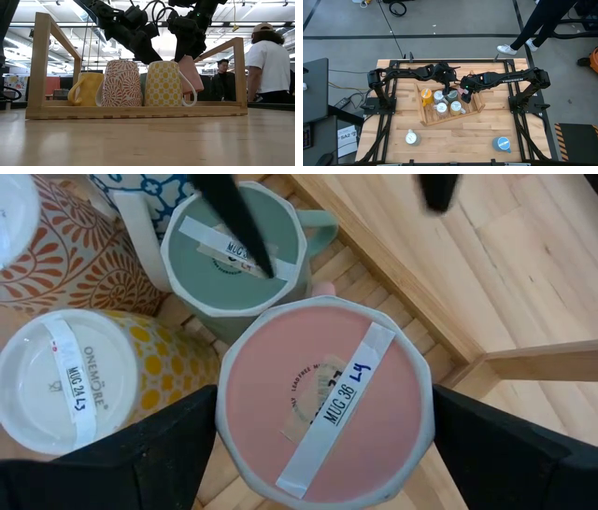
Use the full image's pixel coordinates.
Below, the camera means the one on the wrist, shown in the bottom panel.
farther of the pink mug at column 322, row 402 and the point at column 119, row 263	the point at column 119, row 263
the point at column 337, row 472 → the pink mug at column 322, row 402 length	0.022 meters
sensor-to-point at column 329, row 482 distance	0.092 meters
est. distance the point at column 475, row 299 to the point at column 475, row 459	0.205 meters
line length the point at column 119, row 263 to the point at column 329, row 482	0.173 meters
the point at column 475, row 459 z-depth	0.081 meters
